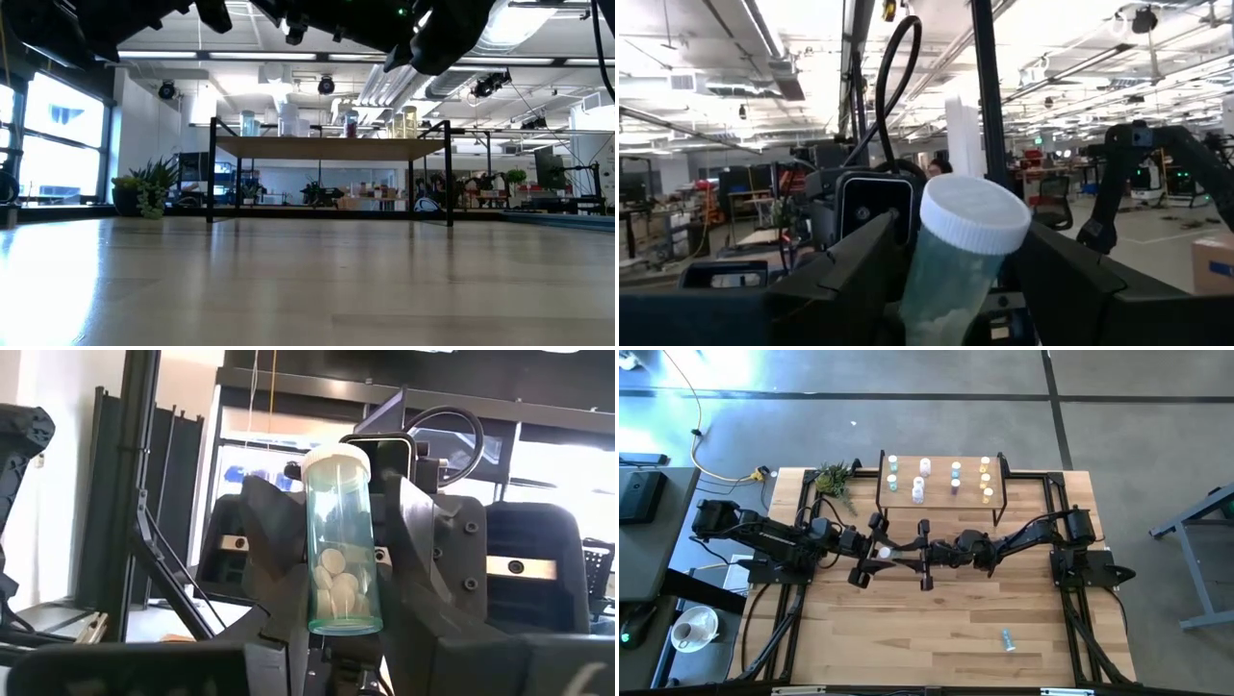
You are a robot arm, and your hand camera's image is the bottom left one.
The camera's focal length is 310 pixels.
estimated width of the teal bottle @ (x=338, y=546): 21 mm
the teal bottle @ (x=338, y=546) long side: 62 mm
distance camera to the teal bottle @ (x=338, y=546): 97 mm
